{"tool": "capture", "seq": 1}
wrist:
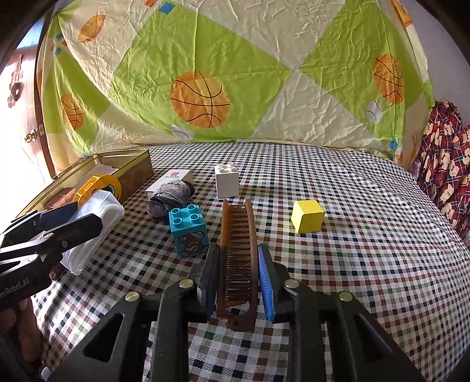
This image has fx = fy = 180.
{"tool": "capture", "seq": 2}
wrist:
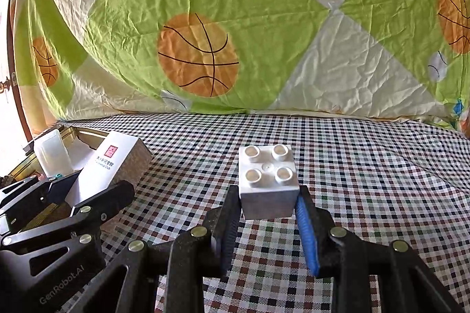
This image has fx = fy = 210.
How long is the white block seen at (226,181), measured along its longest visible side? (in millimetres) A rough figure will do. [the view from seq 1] I'd put the white block seen at (226,181) at 49 mm.
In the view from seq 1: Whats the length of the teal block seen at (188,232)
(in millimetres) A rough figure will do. Around 48 mm long.
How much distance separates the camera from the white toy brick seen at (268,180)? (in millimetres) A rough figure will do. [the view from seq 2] Approximately 106 mm.
